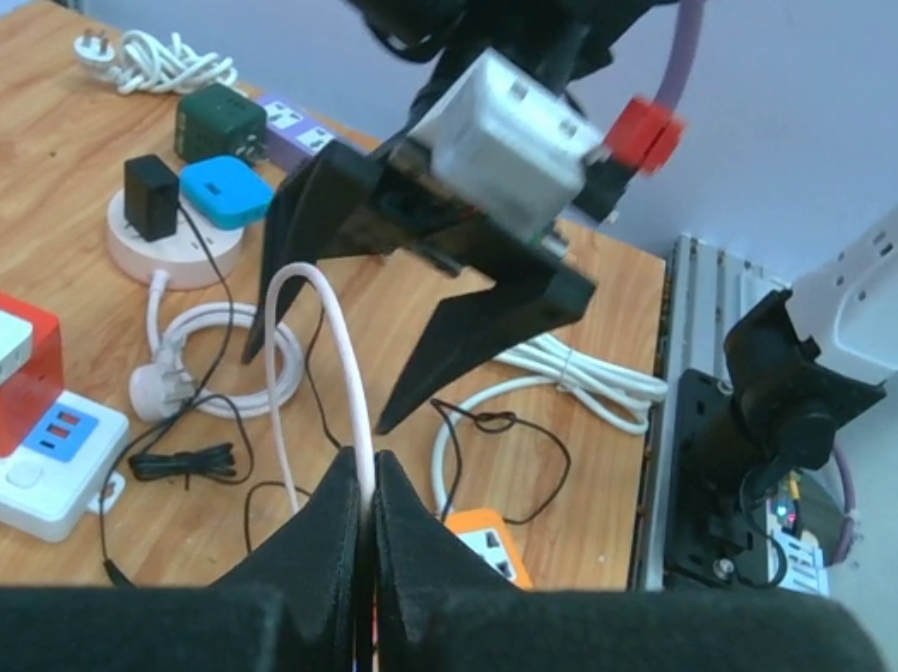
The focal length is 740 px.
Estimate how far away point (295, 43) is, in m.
0.785
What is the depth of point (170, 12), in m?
0.809
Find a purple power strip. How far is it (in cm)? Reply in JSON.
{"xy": [300, 134], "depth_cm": 66.6}
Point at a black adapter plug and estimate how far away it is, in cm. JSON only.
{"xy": [153, 185], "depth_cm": 49.8}
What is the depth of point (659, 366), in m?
0.644
